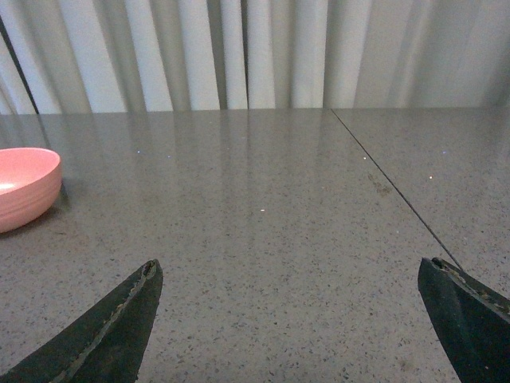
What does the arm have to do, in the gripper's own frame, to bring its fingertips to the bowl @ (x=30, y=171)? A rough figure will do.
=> You'd move 11 in to the left, 4 in down and 10 in forward.
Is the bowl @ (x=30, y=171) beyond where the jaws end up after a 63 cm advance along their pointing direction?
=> nope
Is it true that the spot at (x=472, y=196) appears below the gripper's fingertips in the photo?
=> Nope.
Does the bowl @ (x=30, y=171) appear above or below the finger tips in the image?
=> The bowl @ (x=30, y=171) appears above the finger tips in the image.
